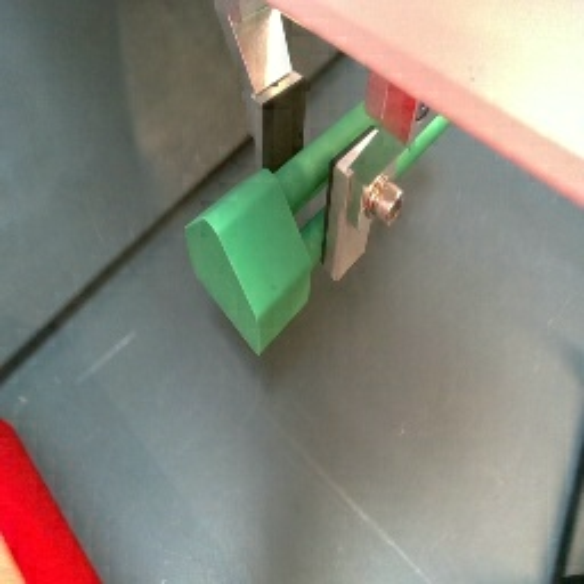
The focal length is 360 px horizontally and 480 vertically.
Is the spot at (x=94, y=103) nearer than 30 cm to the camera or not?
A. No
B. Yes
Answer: B
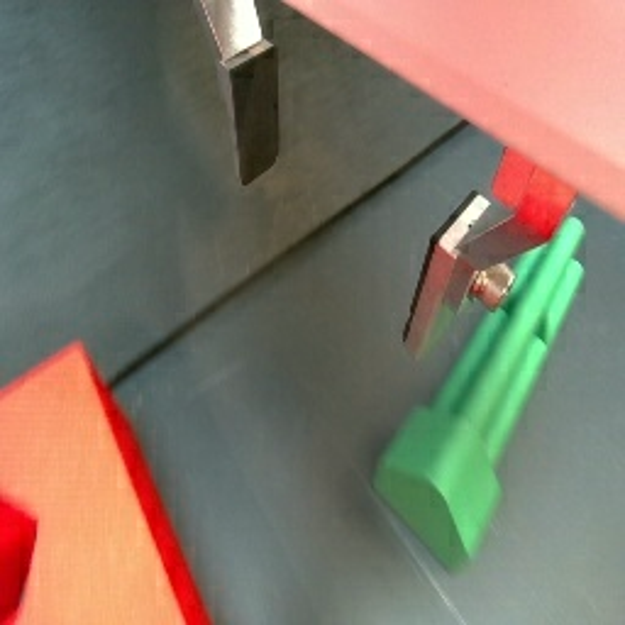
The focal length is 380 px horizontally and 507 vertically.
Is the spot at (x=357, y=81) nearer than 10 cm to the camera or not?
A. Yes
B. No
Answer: B
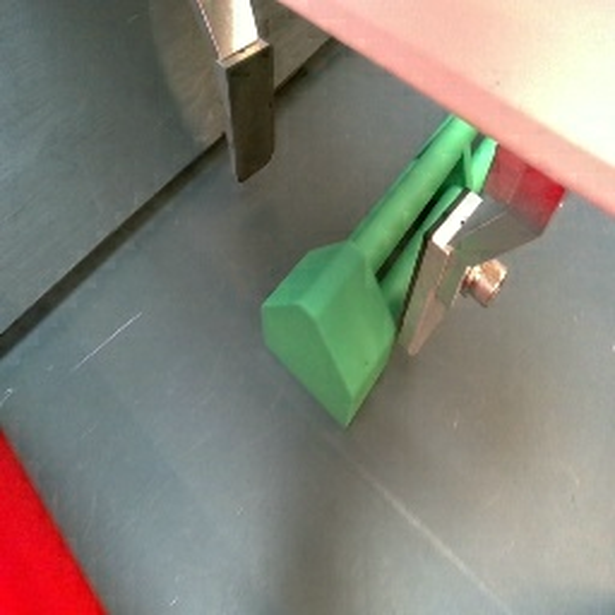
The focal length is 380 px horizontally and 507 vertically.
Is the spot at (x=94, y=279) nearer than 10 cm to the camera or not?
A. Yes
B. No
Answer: B
